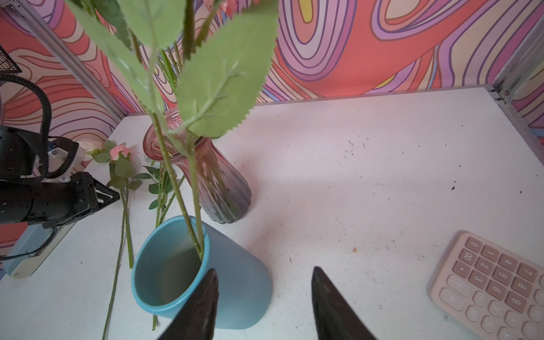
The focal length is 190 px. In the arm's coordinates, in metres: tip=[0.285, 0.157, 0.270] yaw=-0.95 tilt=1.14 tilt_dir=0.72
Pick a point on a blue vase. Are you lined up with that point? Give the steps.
Blue vase: pixel (169, 272)
Spot straight below the gripper: (297, 313)
Error right in the picture ≈ -0.116 m
Error up in the picture ≈ 0.023 m
Picture right, in the arm's axes = (cos(yaw), sin(yaw)) = (cos(-0.95), sin(-0.95)) = (0.582, -0.813)
Picture up, in the arm's axes = (-sin(yaw), cos(yaw)) = (0.813, 0.582)
Move = error right × picture right + error up × picture up = -0.116 × (0.582, -0.813) + 0.023 × (0.813, 0.582) = (-0.049, 0.108) m
Target = tip + move = (0.285, 0.157) + (-0.049, 0.108) = (0.236, 0.265) m
Length of the move = √((-0.049)² + 0.108²) = 0.119 m
Lined up (within 0.02 m)? 0.119 ≥ 0.02, so no
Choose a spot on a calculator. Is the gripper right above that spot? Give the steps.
Calculator: pixel (488, 286)
Spot straight below the gripper: (297, 313)
Error right in the picture ≈ 0.256 m
Error up in the picture ≈ 0.027 m
Picture right, in the arm's axes = (cos(yaw), sin(yaw)) = (cos(-0.95), sin(-0.95)) = (0.582, -0.813)
Picture up, in the arm's axes = (-sin(yaw), cos(yaw)) = (0.813, 0.582)
Move = error right × picture right + error up × picture up = 0.256 × (0.582, -0.813) + 0.027 × (0.813, 0.582) = (0.171, -0.192) m
Target = tip + move = (0.285, 0.157) + (0.171, -0.192) = (0.456, -0.035) m
Length of the move = √(0.171² + (-0.192)²) = 0.257 m
Lined up (within 0.02 m)? 0.257 ≥ 0.02, so no
